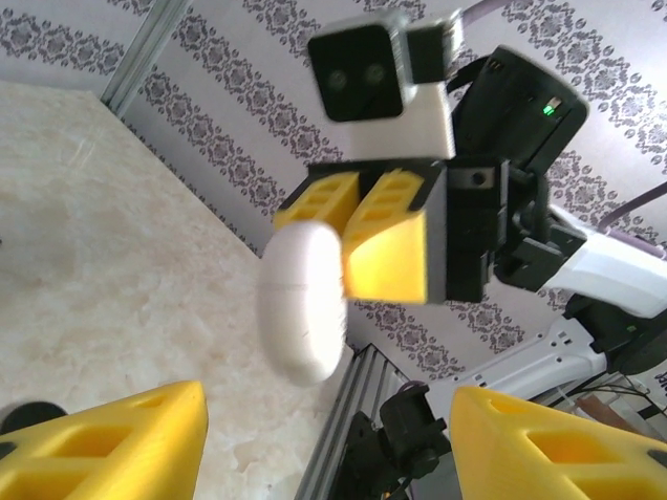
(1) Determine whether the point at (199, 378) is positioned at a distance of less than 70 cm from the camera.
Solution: Yes.
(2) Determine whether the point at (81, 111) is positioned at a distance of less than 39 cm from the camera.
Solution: No.
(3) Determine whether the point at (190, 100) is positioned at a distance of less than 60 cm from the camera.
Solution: No.
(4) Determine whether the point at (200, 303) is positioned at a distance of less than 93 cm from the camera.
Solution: Yes.
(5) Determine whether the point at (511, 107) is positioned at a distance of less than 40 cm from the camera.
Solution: Yes.
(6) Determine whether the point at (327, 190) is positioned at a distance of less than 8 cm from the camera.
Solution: No.
